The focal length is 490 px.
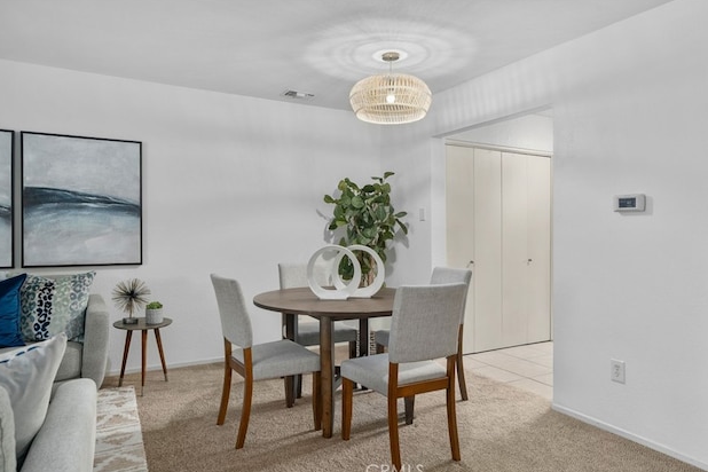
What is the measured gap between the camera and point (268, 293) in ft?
11.1

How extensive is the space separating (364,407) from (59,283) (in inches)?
84.9

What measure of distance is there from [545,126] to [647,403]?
10.5ft

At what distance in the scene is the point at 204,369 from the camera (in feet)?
13.5

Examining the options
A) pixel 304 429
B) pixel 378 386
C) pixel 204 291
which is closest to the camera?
pixel 378 386

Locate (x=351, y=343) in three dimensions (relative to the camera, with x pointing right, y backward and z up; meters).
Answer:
(-0.02, -3.68, -0.81)

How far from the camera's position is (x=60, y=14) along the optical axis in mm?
2815

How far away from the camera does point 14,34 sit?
3119mm

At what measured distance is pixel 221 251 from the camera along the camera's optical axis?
4.40 m

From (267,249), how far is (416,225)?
1.44 m

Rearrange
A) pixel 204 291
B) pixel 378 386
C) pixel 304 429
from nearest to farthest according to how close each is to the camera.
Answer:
pixel 378 386 < pixel 304 429 < pixel 204 291

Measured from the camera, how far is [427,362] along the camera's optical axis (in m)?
2.66

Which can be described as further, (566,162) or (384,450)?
(566,162)

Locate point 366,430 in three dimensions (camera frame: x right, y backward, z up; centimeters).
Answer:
(7, -284, -113)

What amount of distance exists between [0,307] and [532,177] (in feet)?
15.3

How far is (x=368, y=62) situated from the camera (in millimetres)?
3542

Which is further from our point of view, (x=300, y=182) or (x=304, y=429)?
(x=300, y=182)

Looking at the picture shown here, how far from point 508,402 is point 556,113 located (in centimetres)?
198

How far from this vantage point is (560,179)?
127 inches

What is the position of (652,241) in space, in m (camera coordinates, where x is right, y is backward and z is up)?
(1.64, -2.68, -0.03)

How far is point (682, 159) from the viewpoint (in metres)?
2.54

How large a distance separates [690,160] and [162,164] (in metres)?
3.75
